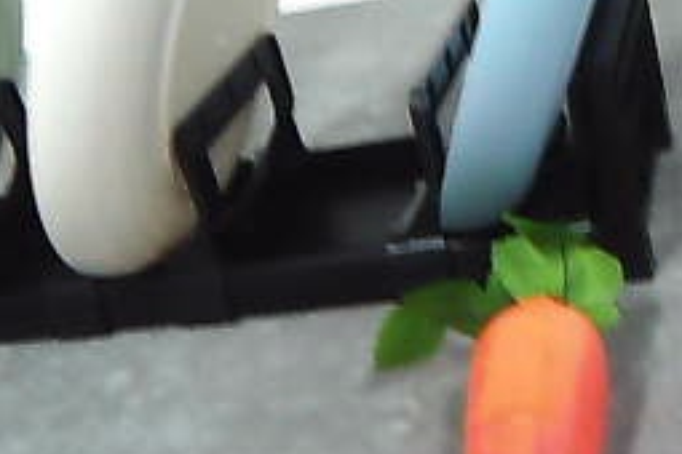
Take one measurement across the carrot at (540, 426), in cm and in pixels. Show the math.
Real size ≈ 3.8 cm
Edges: (465, 421), (604, 431)
Apparent size = √((604 - 465)² + (431 - 421)²) = 139 px
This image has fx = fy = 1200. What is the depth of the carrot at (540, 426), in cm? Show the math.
Depth = focal length · real size / apparent size = 1200 · 3.8 / 139 = 32.8 cm
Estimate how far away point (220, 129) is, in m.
0.462
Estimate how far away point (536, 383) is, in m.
0.324
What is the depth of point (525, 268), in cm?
38.6
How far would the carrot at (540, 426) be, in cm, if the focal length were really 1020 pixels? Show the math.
Depth = focal length · real size / apparent size = 1020 · 3.8 / 139 = 27.9 cm
